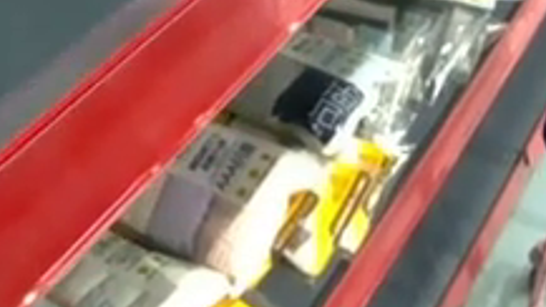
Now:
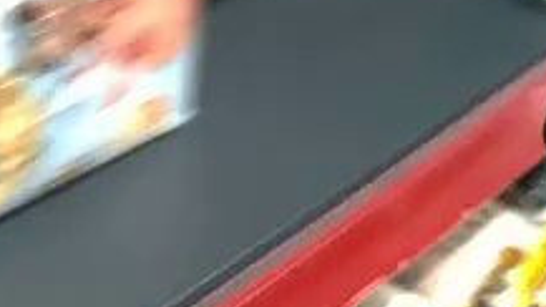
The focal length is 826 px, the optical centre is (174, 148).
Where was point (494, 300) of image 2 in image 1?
[295, 254]
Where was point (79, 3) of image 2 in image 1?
out of view
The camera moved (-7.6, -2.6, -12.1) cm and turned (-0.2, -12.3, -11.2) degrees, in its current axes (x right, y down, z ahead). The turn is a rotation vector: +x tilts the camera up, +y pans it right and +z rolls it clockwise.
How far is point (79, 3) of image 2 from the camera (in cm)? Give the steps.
Same point in image 1: out of view, so can't triangulate
Estimated depth ≈ 28.3 cm
